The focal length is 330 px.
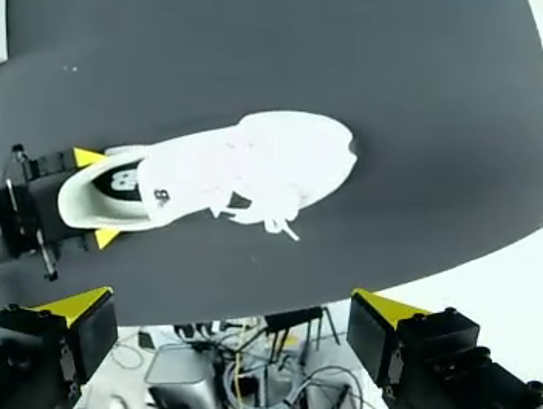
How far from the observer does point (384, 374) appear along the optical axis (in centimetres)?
8.7

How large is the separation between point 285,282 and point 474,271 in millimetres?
1250

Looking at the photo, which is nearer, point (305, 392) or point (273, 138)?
point (273, 138)

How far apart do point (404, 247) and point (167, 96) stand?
34.0 cm

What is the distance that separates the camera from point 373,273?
0.401 meters

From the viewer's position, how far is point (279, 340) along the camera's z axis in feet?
3.666

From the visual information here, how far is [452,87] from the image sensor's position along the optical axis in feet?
1.147

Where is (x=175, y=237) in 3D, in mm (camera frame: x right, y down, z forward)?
(-113, 40, 376)

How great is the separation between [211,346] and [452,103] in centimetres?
109.6

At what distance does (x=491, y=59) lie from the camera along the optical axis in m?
0.342

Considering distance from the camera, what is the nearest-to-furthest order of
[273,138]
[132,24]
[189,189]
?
[189,189], [273,138], [132,24]

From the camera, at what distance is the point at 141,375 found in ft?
4.283

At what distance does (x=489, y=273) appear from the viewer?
125.5cm

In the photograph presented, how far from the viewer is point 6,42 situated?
0.305 metres

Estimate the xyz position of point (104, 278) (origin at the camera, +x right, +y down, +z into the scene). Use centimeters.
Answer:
(-21.7, 10.1, 38.6)

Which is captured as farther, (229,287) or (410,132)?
(229,287)

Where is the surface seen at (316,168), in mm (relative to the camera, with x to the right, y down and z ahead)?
(42, -33, 302)

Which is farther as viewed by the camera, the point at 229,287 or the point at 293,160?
the point at 229,287

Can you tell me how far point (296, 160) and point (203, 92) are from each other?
0.443 ft

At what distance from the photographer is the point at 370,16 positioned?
328 mm

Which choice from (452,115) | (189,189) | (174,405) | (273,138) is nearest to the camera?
(189,189)

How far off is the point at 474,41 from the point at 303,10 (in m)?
0.237

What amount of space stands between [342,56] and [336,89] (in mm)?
39
